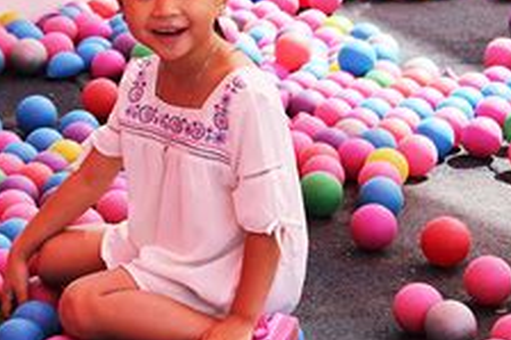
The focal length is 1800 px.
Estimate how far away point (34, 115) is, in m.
4.320
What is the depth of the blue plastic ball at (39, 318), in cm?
324.6
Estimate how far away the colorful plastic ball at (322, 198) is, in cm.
388.5
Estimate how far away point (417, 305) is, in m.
3.359
